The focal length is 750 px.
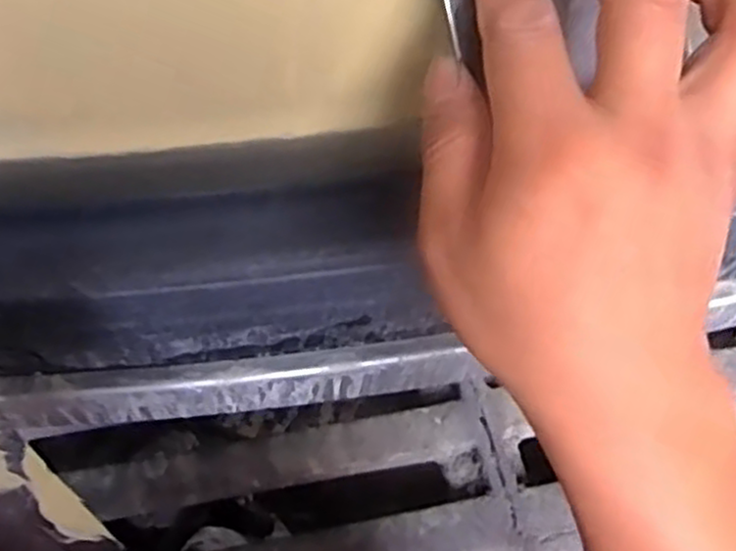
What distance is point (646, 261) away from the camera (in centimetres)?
21.1

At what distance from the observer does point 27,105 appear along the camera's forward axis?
27.5cm

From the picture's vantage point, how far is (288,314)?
36.2 cm

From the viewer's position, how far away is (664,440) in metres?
0.224

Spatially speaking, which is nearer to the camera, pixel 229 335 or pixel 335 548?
pixel 229 335

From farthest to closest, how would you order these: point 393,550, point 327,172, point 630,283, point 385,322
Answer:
point 393,550 → point 385,322 → point 327,172 → point 630,283

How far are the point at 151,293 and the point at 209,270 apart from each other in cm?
2.9

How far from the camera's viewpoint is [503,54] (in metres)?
0.211

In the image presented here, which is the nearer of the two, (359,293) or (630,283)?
(630,283)

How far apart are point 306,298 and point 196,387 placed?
107 millimetres

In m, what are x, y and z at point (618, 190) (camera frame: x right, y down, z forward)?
(0.064, -0.022, 0.204)

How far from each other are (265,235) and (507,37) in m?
0.176

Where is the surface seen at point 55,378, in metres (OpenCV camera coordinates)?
(-0.180, 0.059, 0.412)

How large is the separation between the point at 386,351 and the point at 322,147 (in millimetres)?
155

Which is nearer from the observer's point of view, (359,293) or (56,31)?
(56,31)

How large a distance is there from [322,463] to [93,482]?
288mm

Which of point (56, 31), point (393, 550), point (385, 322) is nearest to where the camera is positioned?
point (56, 31)

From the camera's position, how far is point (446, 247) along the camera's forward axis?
22.5 centimetres

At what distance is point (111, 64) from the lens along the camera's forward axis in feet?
0.862

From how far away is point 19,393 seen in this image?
40.9 cm

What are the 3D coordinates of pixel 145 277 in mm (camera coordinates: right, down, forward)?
(-105, 1, 342)

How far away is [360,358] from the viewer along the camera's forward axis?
0.432m

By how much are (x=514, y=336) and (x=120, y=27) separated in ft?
0.540
